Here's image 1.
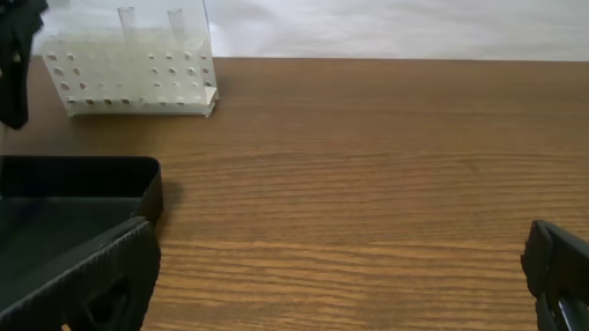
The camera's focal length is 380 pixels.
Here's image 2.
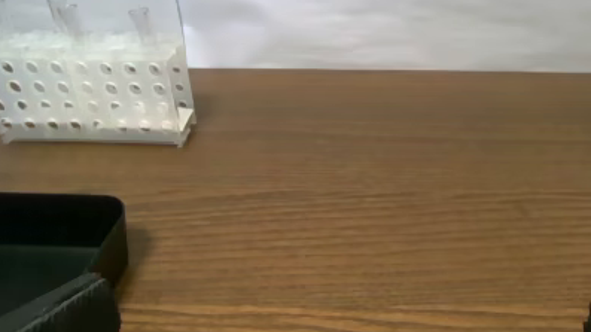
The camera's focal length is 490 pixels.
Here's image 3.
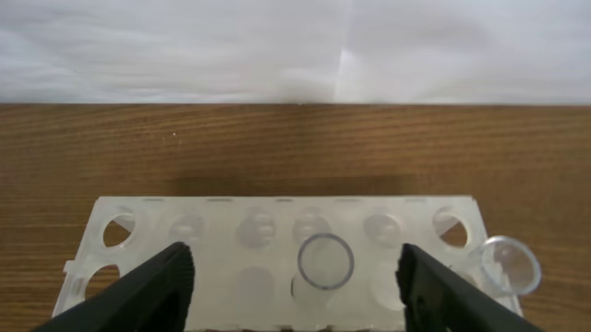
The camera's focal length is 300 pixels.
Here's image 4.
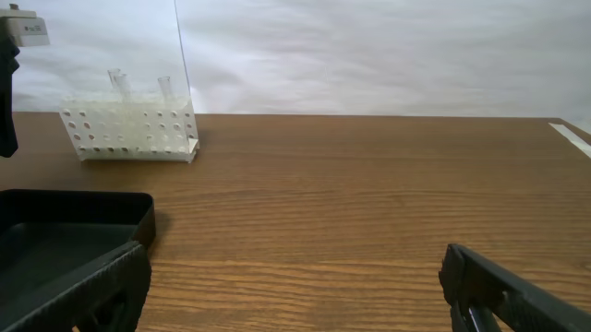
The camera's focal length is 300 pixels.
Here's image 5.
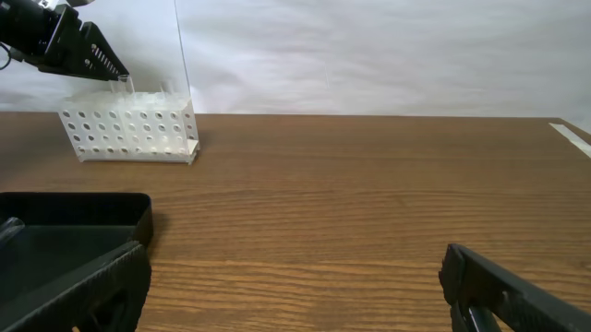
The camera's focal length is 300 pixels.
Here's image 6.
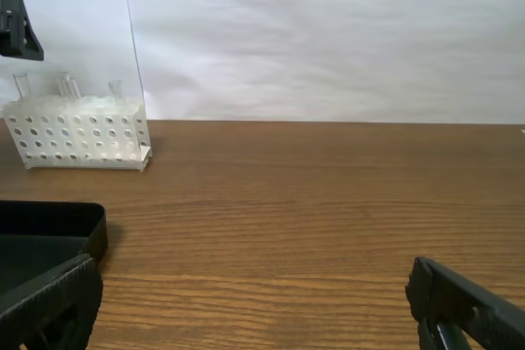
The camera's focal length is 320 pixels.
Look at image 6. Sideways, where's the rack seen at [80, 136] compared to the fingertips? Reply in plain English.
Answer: Roughly 10.5in to the left for the rack seen at [80, 136].
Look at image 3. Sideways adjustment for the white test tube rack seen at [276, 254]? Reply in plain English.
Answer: It's 0.4in to the left.
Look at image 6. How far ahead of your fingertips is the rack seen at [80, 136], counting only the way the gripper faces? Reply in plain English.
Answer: Around 12.5in forward.
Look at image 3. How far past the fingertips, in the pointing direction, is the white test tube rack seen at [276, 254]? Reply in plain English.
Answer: About 0.9in, forward only.
